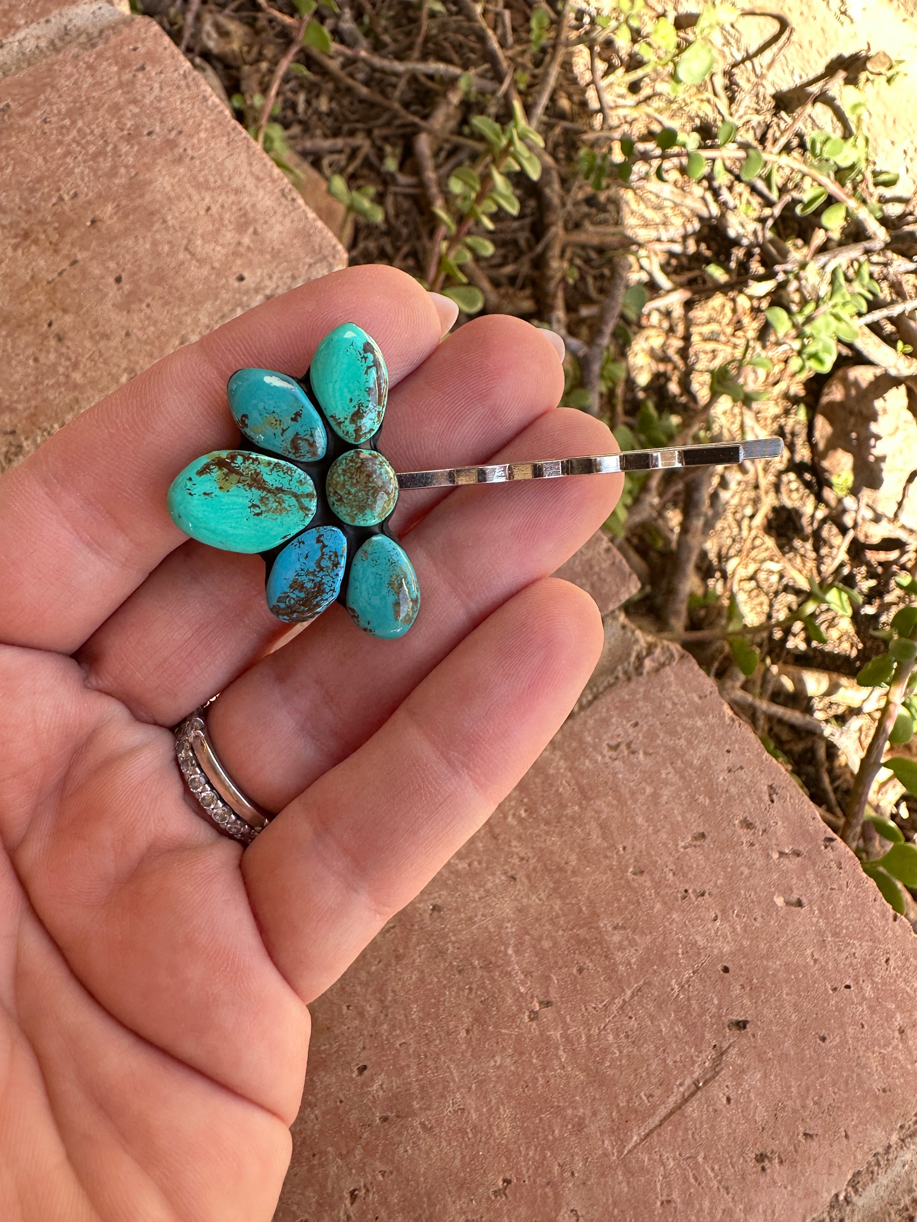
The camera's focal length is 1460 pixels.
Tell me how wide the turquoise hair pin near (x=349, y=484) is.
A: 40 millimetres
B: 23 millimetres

A: 40 millimetres

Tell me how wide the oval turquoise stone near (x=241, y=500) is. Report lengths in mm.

13 millimetres.

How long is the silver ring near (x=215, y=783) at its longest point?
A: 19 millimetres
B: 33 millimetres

A: 19 millimetres

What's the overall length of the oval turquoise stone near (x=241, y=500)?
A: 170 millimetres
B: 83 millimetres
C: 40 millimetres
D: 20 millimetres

D: 20 millimetres

